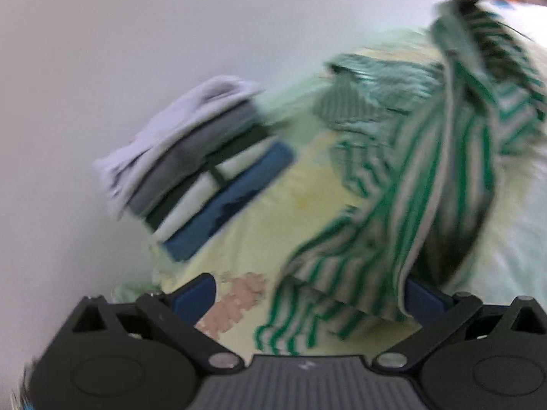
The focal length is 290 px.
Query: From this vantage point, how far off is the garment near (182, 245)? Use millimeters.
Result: 371 millimeters
